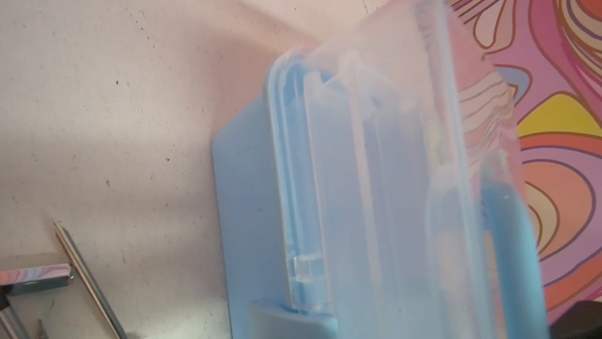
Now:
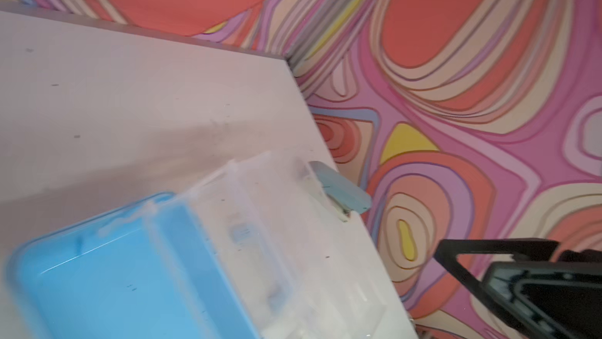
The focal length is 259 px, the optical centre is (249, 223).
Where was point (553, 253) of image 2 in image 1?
moved
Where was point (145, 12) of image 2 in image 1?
out of view
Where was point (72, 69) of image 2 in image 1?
out of view
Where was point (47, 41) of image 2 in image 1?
out of view
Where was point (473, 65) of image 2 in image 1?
out of view
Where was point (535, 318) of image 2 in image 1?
moved
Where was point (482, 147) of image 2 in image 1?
out of view
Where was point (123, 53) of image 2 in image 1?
out of view
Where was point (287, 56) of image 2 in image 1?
out of view
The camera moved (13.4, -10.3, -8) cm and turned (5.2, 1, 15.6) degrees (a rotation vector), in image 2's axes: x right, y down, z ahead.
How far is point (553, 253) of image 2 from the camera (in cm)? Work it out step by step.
Match in image 1: it moved, so can't triangulate
Depth ≈ 19.0 cm
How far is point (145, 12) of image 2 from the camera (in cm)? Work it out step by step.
Match in image 1: out of view, so can't triangulate
Depth ≈ 43.2 cm
